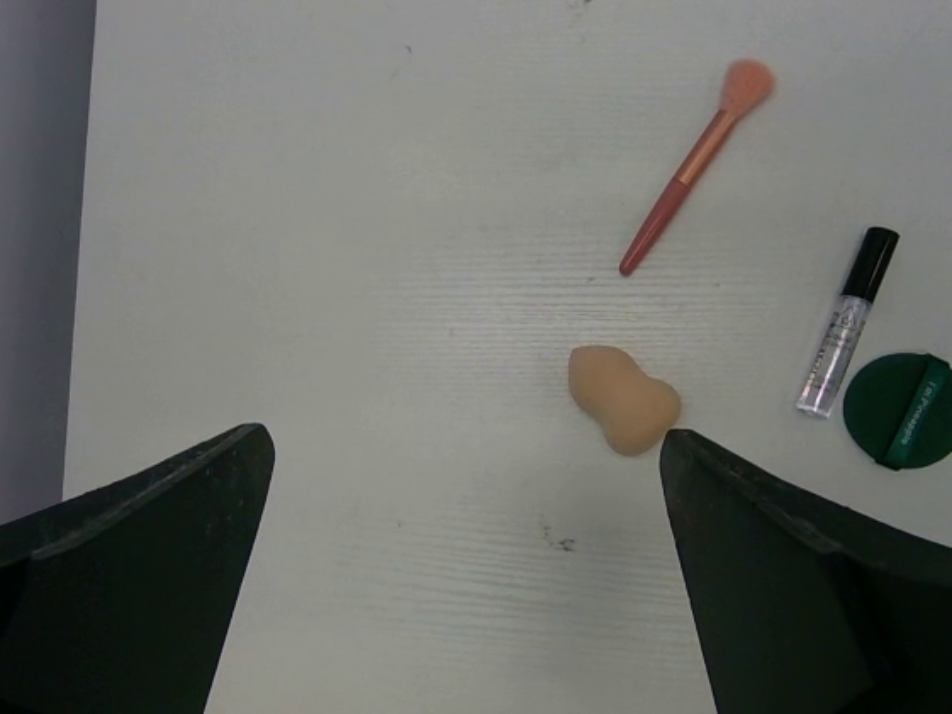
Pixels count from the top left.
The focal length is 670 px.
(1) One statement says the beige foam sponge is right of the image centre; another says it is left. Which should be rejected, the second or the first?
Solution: The second
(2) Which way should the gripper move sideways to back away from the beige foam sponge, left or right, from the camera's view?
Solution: Left
